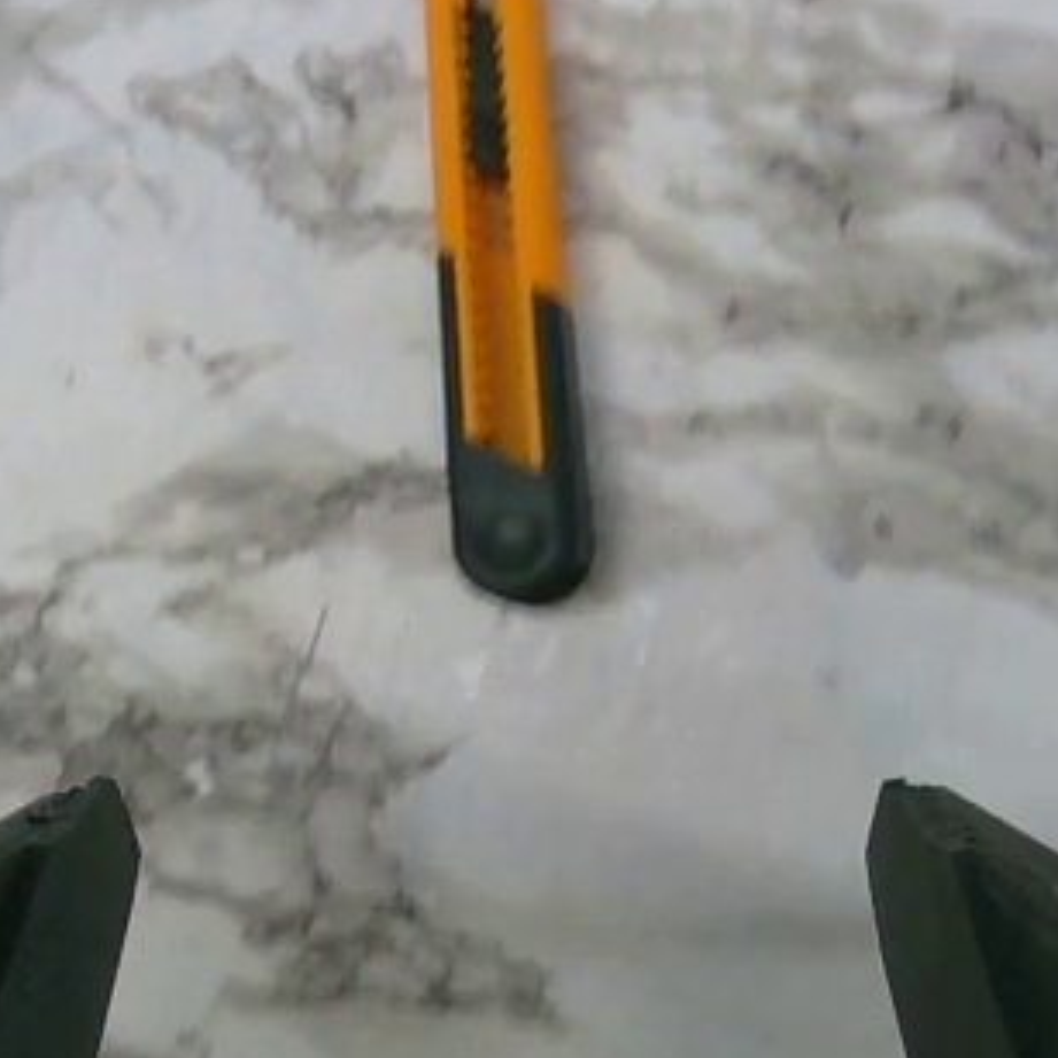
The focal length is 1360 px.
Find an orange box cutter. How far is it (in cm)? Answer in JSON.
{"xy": [522, 518], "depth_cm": 24.7}
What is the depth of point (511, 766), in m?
0.262
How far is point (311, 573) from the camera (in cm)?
27.7
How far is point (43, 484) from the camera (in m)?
0.297
